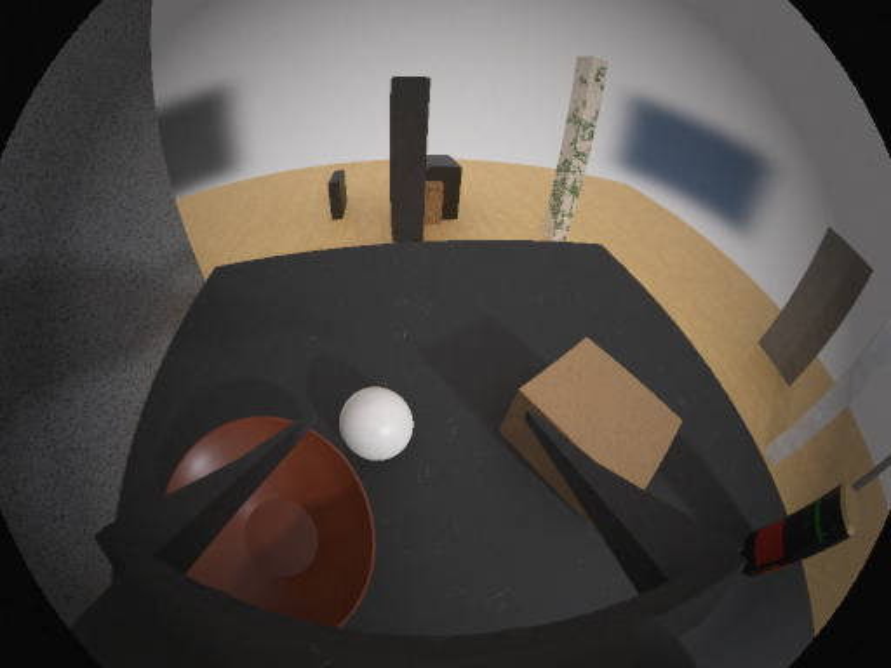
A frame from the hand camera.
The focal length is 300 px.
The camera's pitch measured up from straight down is 45 degrees.
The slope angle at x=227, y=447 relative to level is 49 degrees.
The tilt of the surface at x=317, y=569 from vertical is 54 degrees.
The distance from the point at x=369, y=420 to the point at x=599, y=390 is 16.9 cm.
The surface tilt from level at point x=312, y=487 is 39 degrees.
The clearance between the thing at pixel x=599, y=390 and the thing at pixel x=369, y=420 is 7.4 cm.
